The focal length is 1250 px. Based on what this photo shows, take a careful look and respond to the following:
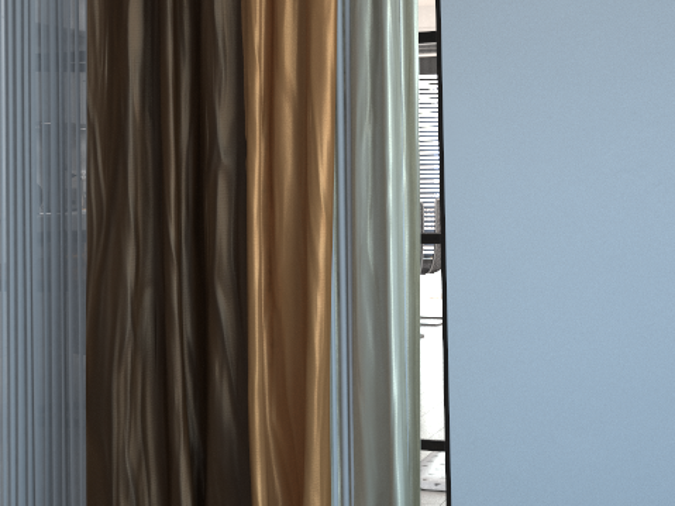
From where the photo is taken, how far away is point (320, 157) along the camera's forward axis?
2.90m

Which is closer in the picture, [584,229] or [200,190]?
[584,229]

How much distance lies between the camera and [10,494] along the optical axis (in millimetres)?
3350

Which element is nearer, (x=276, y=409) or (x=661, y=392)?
(x=661, y=392)

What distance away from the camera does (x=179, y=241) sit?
303 centimetres

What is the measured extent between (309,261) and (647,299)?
0.77 m

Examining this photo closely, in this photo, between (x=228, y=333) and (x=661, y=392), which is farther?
(x=228, y=333)

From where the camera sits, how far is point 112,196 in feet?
9.99

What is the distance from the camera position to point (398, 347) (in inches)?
113

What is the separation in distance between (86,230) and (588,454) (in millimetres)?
1289

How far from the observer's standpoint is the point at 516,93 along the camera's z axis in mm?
2869

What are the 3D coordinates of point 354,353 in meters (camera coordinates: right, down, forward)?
(0.04, 0.23, 2.97)

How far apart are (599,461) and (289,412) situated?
0.72 metres

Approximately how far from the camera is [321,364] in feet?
9.57

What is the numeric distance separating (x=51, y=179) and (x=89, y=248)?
12.2 inches

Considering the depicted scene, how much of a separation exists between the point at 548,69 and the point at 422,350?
814mm

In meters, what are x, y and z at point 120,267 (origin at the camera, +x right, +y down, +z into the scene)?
(-0.52, 0.03, 3.04)

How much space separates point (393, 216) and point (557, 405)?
57 centimetres

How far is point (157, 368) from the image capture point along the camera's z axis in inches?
121

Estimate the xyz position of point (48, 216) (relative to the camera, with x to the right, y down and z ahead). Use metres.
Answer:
(-0.76, -0.10, 3.28)

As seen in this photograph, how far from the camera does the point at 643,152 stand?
109 inches
